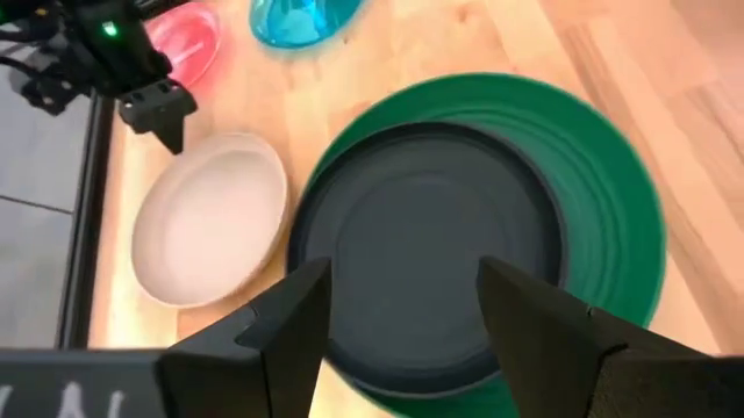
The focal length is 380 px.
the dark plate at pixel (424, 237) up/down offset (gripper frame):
59 millimeters down.
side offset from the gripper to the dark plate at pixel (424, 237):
27 millimeters right.
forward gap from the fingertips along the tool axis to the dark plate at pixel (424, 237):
165 millimeters.
